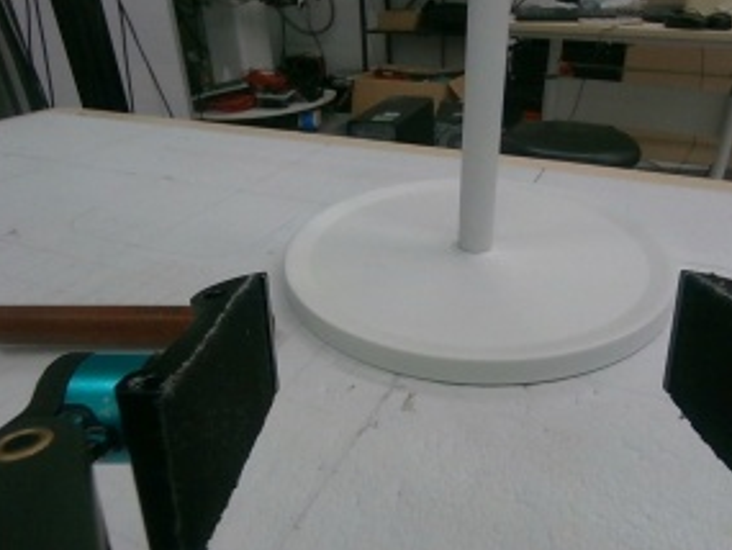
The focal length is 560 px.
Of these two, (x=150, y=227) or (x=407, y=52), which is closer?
(x=150, y=227)

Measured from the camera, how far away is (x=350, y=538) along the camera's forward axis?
0.17 meters

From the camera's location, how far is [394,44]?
11.094 feet

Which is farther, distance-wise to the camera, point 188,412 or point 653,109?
point 653,109

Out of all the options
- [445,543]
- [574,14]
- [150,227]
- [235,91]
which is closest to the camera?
[445,543]

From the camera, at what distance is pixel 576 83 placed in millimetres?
1842

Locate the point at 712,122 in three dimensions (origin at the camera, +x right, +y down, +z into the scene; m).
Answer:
(1.096, -0.484, 1.677)

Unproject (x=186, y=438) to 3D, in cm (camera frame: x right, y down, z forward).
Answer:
(-2.2, 2.0, 7.1)

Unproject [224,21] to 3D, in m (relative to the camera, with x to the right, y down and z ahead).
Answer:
(-0.762, -1.378, 3.129)

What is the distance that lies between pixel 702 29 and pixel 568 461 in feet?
4.75

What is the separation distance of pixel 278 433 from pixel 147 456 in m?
0.14

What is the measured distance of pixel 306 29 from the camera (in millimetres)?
3664

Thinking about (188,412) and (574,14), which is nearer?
(188,412)

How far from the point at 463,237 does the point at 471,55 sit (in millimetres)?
92

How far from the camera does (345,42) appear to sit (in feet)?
11.76

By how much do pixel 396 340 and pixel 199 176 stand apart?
0.29 meters

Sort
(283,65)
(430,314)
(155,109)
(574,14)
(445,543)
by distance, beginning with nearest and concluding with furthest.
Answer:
(445,543)
(430,314)
(574,14)
(155,109)
(283,65)

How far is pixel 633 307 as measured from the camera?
244mm

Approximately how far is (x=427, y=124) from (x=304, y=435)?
6.072 feet

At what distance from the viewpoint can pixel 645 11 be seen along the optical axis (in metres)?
1.50

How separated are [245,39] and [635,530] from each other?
11.202 feet

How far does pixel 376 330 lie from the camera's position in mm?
239

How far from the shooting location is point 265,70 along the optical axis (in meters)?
3.24
